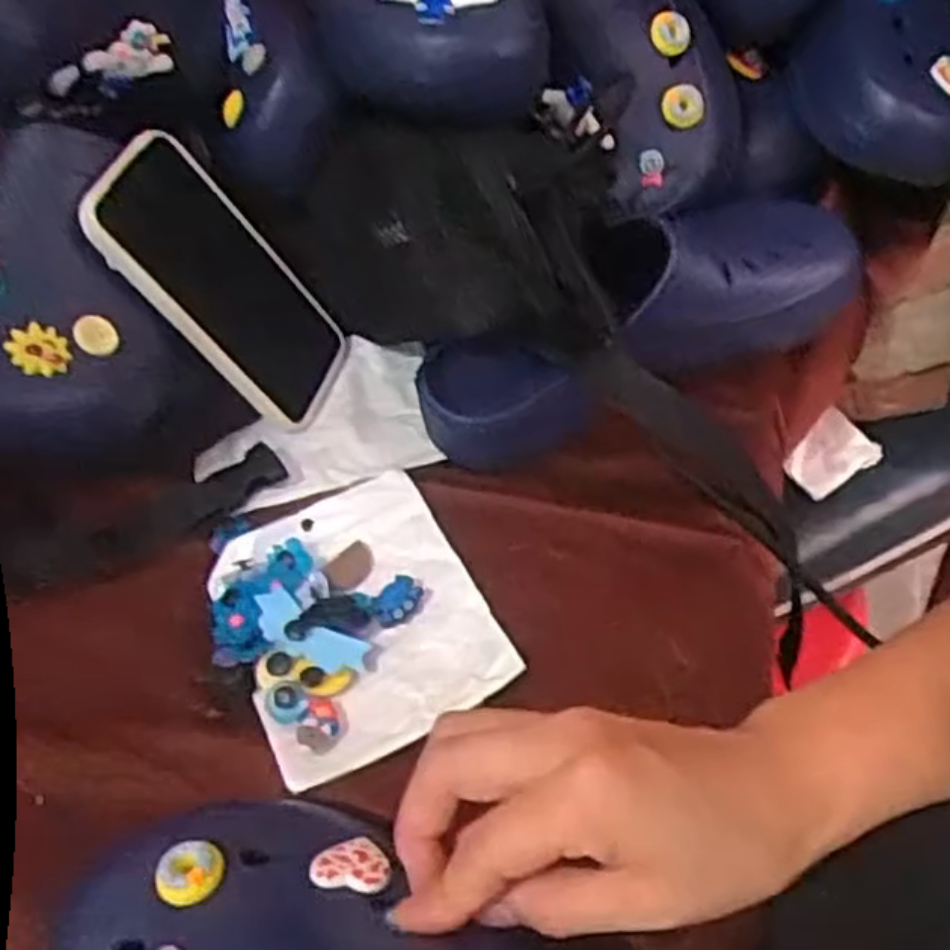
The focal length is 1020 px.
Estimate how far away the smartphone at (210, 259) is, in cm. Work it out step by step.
Opposite edges: (104, 169), (327, 391)
Physical size across the line of sight ≈ 17.3 cm
Size in pixels = sqrt((327 - 104)^2 + (391 - 169)^2) = 315 px
Depth = focal length * physical size / size in pixels = 1020 * 17.3 / 315 = 56.0 cm
